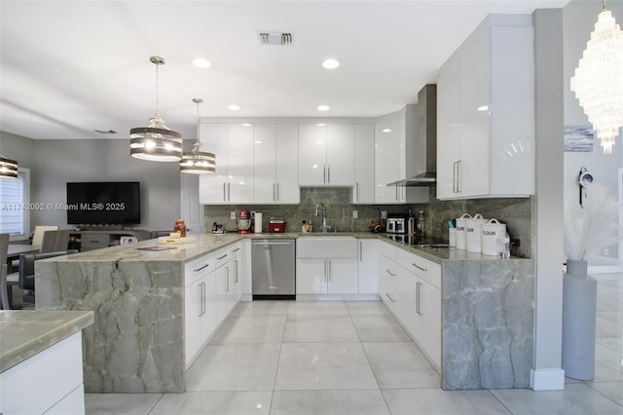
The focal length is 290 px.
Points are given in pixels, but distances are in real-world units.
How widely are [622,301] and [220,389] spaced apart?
494cm

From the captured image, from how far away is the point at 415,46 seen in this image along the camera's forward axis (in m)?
2.37

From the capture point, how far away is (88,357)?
197 cm

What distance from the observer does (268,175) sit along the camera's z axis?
428 cm

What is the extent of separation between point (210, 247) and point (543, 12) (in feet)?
10.2

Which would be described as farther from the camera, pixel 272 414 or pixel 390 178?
pixel 390 178

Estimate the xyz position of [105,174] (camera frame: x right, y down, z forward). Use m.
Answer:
(-3.87, -0.61, 5.48)

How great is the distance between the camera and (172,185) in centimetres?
548

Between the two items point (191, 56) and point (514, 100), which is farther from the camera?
point (191, 56)

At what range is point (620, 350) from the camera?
2510mm

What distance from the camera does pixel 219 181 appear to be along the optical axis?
4270 millimetres

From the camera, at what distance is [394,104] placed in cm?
375

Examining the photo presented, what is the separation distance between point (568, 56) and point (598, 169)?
186 centimetres

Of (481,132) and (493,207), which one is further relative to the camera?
(493,207)

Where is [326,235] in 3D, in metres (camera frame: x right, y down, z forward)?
(0.22, 0.40, 4.18)

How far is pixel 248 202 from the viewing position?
4277 millimetres

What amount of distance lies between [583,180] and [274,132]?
13.4ft

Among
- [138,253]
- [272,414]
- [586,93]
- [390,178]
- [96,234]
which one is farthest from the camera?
[96,234]

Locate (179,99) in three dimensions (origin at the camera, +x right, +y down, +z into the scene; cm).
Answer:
(-158, -129, 350)

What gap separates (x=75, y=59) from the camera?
2.57 m

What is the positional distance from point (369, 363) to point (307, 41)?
2622 millimetres

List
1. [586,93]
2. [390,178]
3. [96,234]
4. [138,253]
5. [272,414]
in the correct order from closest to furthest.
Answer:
1. [272,414]
2. [138,253]
3. [586,93]
4. [390,178]
5. [96,234]

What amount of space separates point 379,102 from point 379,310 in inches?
102
